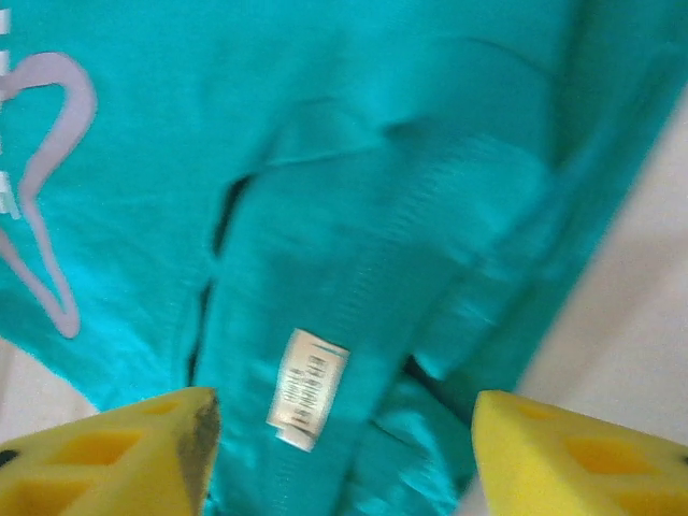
Give the 3D distance separating the spot at (306,273) and the collar label seen at (306,387). Reply in plain English. Answer: Approximately 3.7 cm.
Which one is closer up, the collar label seen at (306,387) or the spot at (583,272)? Reply in plain English. Answer: It's the spot at (583,272).
Can you tell how far the spot at (471,337) is from the camera? Reply in plain English. Answer: Maybe 11.9 cm.
Can you see whether the spot at (306,273) or the spot at (117,415) is farther from the camera? Reply in plain English. Answer: I'd go with the spot at (306,273).
